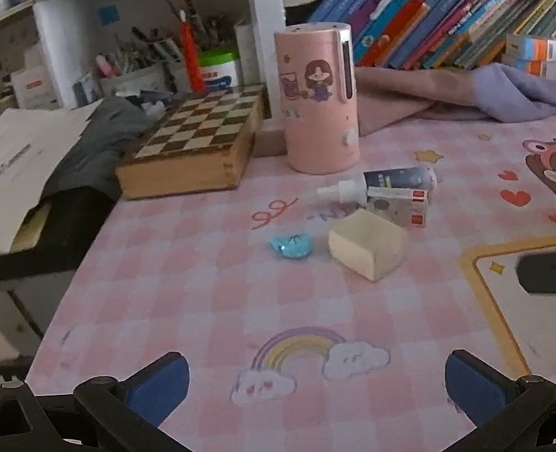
What is the direct line distance between pixel column 215, row 242 and pixel column 399, row 315? Measure in centimetres. Roughly is fine.

18

What distance is pixel column 402, row 132 from the camera at? Measure in centimetres. Roughly is fine.

53

Say the depth of pixel column 226, row 298. Measure in centimetres. Roughly is fine.

32

